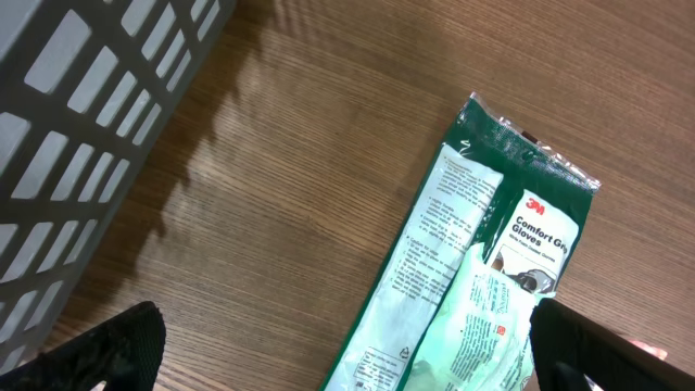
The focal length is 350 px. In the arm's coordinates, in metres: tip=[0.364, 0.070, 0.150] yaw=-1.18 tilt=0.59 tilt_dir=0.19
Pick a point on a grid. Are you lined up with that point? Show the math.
Grid: at (102, 58)
Where the gripper would land: (316, 270)
Offset right in the picture ≈ -0.090 m
Offset up in the picture ≈ 0.090 m
Picture right, in the arm's axes = (cos(yaw), sin(yaw)) = (cos(-1.18), sin(-1.18)) = (0.381, -0.925)
Picture up, in the arm's axes = (-sin(yaw), cos(yaw)) = (0.925, 0.381)
Move = offset right · picture right + offset up · picture up = -0.090 · (0.381, -0.925) + 0.090 · (0.925, 0.381) = (0.049, 0.118) m
Target = tip + move = (0.364, 0.070) + (0.049, 0.118) = (0.413, 0.188) m
Distance to move = √(0.049² + 0.118²) = 0.128 m
Lined up (within 0.02 m)? 0.128 ≥ 0.02, so no
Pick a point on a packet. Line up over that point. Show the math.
Packet: at (493, 169)
Where the gripper would land: (316, 270)
Offset right in the picture ≈ 0.133 m
Offset up in the picture ≈ 0.077 m
Picture right, in the arm's axes = (cos(yaw), sin(yaw)) = (cos(-1.18), sin(-1.18)) = (0.381, -0.925)
Picture up, in the arm's axes = (-sin(yaw), cos(yaw)) = (0.925, 0.381)
Move = offset right · picture right + offset up · picture up = 0.133 · (0.381, -0.925) + 0.077 · (0.925, 0.381) = (0.122, -0.094) m
Target = tip + move = (0.364, 0.070) + (0.122, -0.094) = (0.486, -0.024) m
Distance to move = √(0.122² + (-0.094)²) = 0.154 m
Lined up before the move (within 0.02 m)? 0.154 ≥ 0.02, so no
